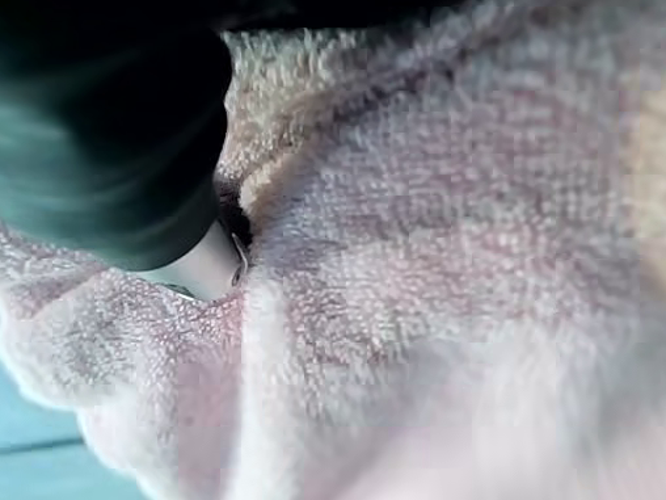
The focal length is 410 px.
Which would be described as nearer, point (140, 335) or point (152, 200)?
point (152, 200)

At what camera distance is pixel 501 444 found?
6.24 inches

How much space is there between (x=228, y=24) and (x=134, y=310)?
0.237ft

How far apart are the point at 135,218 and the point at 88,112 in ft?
0.081

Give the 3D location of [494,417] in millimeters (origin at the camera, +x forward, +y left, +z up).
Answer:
(155, -57, -60)

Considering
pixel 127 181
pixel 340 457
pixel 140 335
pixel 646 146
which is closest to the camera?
pixel 127 181

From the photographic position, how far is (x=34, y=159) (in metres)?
0.067

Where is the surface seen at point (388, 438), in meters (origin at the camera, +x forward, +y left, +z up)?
(0.154, -0.020, -0.069)

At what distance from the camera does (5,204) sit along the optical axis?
0.078 meters

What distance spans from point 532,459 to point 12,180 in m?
0.180

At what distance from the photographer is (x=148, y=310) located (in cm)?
10.3

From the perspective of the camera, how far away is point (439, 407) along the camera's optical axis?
150mm

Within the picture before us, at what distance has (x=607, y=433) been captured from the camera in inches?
6.07

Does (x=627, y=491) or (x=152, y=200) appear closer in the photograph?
(x=152, y=200)

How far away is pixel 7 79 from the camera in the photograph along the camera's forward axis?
5.4cm

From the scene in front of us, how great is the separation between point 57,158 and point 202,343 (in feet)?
0.196

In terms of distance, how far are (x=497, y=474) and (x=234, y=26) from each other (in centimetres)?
17.2

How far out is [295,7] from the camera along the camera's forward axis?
0.331 ft

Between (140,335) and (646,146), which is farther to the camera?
(646,146)

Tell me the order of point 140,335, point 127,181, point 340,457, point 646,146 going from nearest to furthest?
point 127,181, point 140,335, point 646,146, point 340,457

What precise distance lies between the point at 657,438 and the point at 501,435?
49 millimetres

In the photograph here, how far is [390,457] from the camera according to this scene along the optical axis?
0.160 metres

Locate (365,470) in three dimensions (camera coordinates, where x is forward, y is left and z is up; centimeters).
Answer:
(16.0, -1.2, -8.4)
